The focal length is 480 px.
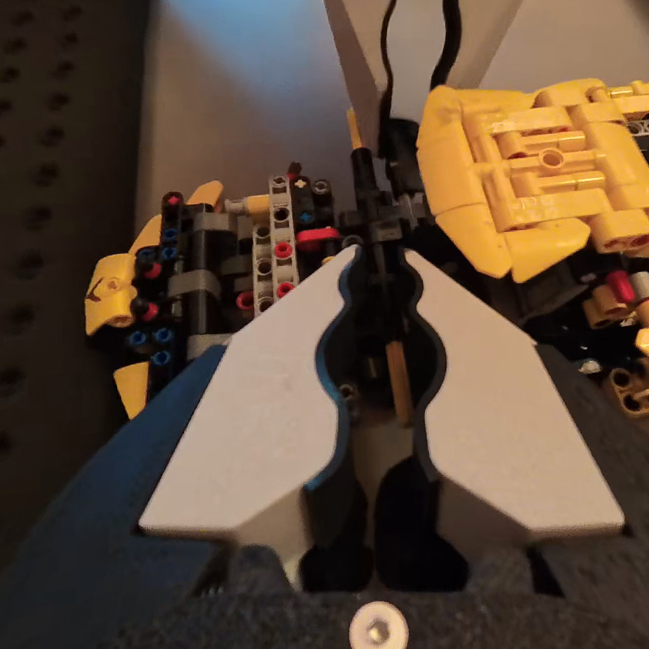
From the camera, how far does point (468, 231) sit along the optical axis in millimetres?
116

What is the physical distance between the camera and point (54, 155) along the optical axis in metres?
0.208

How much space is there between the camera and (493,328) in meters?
0.096

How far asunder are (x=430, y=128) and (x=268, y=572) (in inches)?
4.72

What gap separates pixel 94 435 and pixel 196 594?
0.383 feet

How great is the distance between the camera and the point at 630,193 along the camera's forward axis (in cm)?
11.4

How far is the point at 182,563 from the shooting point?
0.210 feet

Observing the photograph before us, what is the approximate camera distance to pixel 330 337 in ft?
0.324

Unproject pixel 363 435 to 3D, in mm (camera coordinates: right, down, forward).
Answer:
(15, 38, 164)

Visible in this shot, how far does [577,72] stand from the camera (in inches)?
9.09

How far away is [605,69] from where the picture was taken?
229 millimetres

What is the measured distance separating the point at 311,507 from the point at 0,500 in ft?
0.393

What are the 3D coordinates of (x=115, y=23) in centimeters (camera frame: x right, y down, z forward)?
(-10.1, -15.1, 25.1)

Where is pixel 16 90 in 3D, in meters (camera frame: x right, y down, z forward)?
(-0.131, -0.103, 0.227)

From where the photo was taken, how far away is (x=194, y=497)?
0.072 metres
